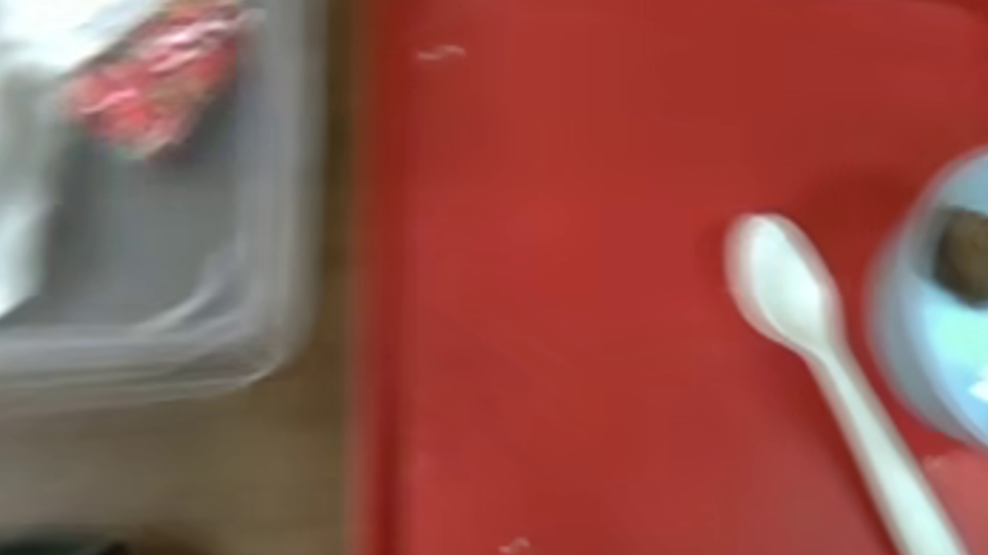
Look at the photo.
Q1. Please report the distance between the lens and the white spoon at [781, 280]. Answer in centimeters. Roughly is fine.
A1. 35 cm.

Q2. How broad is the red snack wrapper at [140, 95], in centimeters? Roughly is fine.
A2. 3 cm.

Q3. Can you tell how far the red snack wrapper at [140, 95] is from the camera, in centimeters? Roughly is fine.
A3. 29 cm.

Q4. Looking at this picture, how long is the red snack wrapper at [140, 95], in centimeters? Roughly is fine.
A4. 6 cm.

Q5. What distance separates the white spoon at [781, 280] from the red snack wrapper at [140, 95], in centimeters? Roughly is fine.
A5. 23 cm.

